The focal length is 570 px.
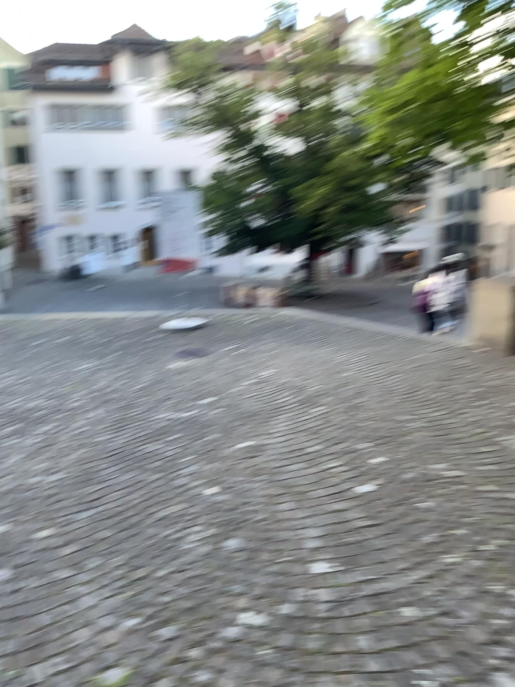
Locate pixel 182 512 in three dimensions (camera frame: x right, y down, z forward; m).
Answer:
(-0.38, 0.91, 2.92)

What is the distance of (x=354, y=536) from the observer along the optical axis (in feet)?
8.53

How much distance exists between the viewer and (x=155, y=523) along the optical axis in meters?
2.81

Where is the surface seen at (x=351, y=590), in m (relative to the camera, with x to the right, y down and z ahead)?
(0.36, 0.97, 2.18)

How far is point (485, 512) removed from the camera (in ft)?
9.25

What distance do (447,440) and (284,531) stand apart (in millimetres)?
1746

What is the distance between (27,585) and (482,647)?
1.72 meters

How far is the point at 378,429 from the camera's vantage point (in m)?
4.19

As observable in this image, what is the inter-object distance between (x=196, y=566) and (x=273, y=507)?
67 centimetres

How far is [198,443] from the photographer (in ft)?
13.2

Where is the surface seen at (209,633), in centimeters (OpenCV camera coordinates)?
(-16, 101, 193)

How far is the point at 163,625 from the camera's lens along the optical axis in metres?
1.99

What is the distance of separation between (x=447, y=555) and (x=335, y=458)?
126cm

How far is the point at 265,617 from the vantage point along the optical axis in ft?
6.63

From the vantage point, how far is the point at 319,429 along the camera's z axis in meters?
4.24

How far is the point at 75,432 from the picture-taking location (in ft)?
14.3

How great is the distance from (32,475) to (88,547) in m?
1.12
